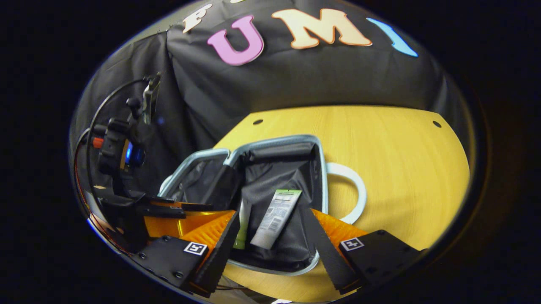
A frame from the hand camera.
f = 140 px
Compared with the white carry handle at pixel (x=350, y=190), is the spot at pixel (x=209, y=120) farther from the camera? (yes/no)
yes
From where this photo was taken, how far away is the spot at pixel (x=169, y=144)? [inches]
30.3 in or so.
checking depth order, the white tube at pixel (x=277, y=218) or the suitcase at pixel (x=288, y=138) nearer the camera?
Going with the white tube.
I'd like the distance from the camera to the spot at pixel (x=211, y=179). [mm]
Roughly 355 mm.
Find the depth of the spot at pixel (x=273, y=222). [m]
Roughly 0.218 m.
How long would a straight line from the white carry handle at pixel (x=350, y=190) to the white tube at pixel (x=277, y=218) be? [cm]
It comes to 17.1 cm.
